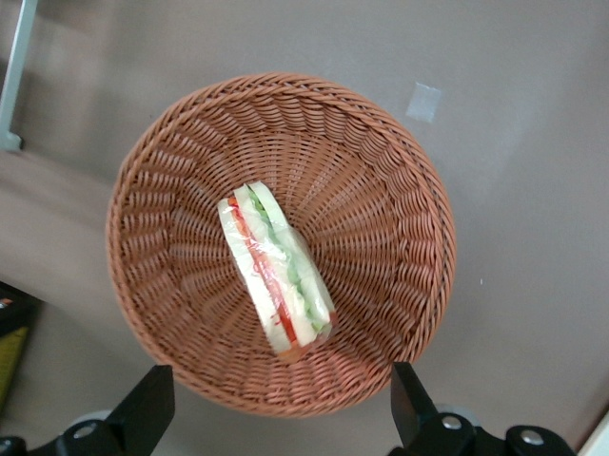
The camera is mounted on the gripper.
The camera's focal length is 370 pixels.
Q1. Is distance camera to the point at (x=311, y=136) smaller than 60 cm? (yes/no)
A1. Yes

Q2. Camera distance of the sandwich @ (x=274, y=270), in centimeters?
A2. Around 27.0 cm.

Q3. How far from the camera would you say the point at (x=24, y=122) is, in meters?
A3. The camera is 0.359 m from the point at (x=24, y=122).

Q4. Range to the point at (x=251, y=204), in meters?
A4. The point at (x=251, y=204) sits about 0.308 m away.

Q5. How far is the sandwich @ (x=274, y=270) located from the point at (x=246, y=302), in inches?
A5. My estimate is 4.1 in.

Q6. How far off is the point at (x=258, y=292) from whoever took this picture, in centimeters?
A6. Estimated at 26.5 cm.

